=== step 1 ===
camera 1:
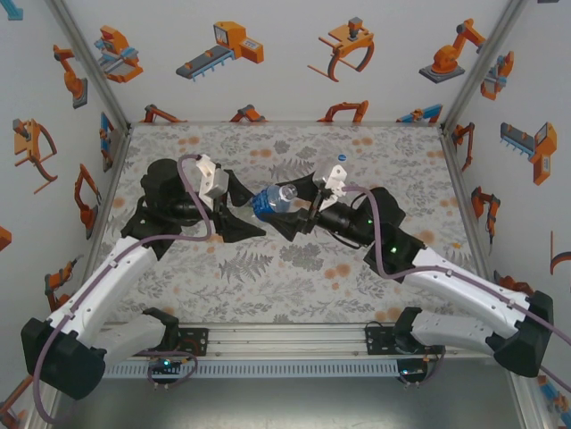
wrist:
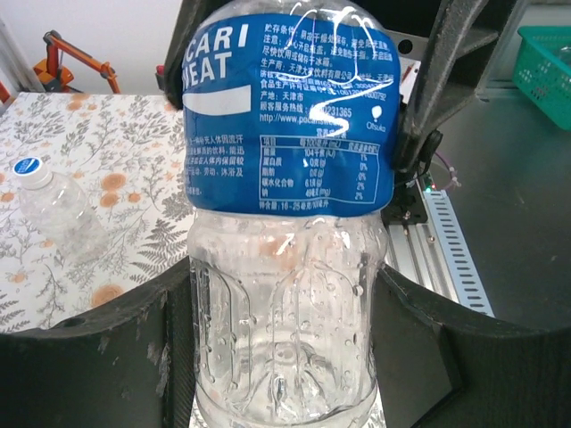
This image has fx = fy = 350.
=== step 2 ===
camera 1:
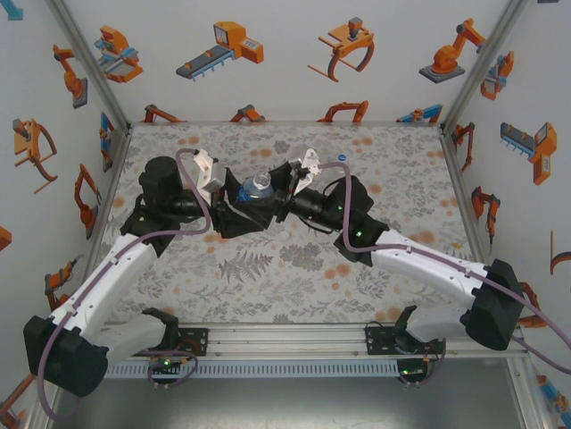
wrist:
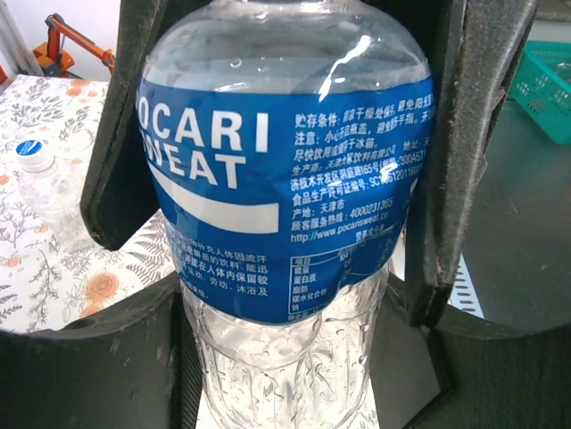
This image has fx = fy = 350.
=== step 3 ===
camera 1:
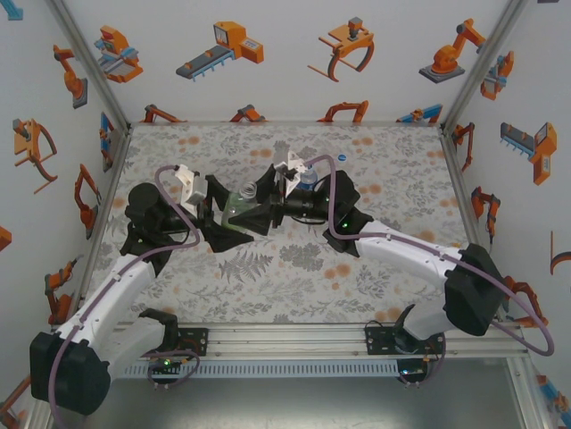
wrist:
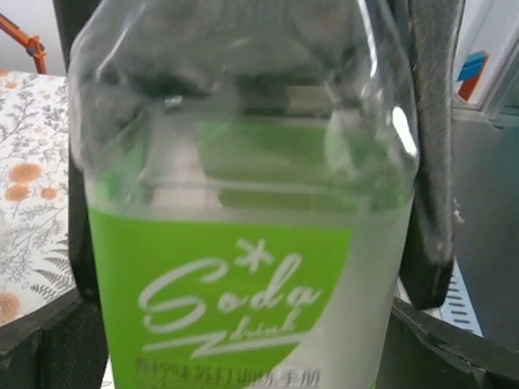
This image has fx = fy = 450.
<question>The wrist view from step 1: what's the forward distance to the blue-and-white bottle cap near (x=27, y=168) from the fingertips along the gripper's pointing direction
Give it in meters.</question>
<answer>0.193 meters.</answer>
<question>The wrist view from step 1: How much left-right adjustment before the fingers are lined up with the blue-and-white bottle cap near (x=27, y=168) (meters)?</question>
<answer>Just about 0.278 meters to the left.</answer>
